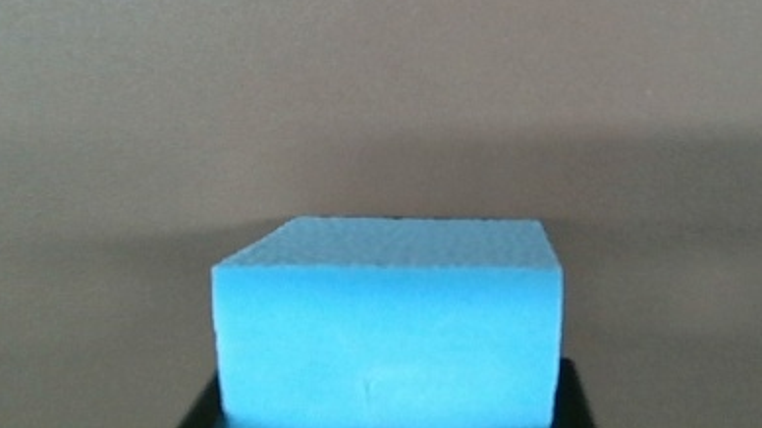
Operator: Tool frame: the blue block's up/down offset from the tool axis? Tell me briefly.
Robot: Move 26 millimetres up.
